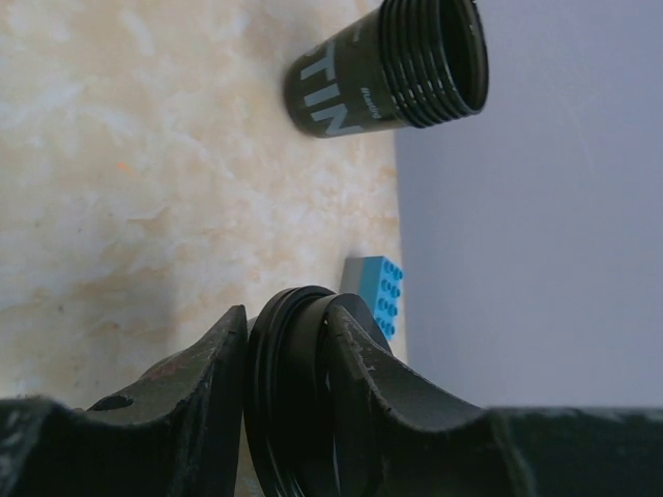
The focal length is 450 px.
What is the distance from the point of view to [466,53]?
31.9cm

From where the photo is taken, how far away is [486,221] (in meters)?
0.487

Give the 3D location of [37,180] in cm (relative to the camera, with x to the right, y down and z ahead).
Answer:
(-13.7, -3.2, 19.8)

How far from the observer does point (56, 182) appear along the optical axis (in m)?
0.205

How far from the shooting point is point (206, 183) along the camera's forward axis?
10.96 inches

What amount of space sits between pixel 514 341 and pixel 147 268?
0.379 metres

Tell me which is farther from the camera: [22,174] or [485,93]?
[485,93]

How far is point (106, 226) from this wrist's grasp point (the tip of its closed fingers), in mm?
131

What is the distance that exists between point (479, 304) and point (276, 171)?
0.921ft

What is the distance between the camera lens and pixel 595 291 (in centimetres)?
43.0

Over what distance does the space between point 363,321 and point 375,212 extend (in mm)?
287

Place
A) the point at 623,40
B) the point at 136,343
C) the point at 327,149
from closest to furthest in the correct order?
the point at 136,343 → the point at 327,149 → the point at 623,40

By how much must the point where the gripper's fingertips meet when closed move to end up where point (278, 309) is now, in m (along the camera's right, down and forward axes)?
(-0.003, -0.001, 0.001)

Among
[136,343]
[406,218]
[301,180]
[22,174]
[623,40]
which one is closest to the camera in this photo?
[22,174]

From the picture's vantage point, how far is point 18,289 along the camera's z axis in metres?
0.188

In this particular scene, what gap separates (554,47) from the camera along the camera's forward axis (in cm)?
44.8

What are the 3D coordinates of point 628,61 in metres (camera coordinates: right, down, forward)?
(0.262, -0.166, 0.414)

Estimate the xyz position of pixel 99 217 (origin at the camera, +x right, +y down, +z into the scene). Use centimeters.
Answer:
(-11.9, -1.6, 22.1)

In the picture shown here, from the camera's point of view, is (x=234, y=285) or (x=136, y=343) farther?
(x=234, y=285)

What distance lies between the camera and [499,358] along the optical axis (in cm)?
48.0

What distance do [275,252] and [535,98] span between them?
12.43 inches

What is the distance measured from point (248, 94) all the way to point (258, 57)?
33 mm

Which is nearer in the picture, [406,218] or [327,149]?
[327,149]

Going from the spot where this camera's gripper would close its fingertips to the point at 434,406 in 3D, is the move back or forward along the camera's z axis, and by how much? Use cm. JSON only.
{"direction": "back", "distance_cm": 7.6}

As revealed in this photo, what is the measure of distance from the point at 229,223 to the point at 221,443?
21.5 centimetres

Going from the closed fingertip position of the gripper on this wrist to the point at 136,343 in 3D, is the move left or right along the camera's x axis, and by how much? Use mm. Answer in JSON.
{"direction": "left", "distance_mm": 90}

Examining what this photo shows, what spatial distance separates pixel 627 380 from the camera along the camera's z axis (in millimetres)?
416
